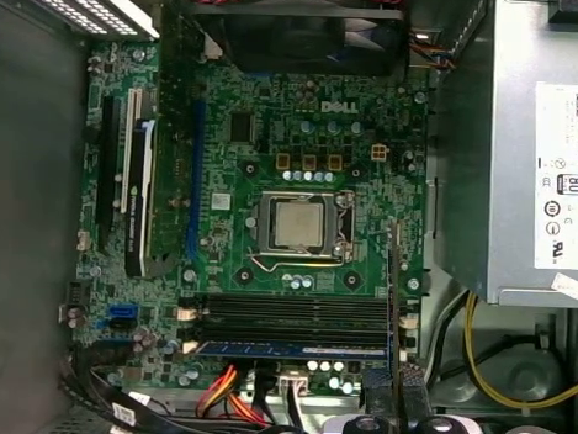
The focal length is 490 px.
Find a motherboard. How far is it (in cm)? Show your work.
Position in the image: (244, 197)
Edge pixels: (83, 194), (423, 223)
Size in the image = sqrt((423 - 83)^2 + (223 - 194)^2) = 341 px
True size ≈ 24.1 cm
Depth = focal length * true size / size in the image = 490 * 24.1 / 341 = 34.6 cm
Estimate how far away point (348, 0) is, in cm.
20.6
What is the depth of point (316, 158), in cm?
34.2
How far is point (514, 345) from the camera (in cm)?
35.0
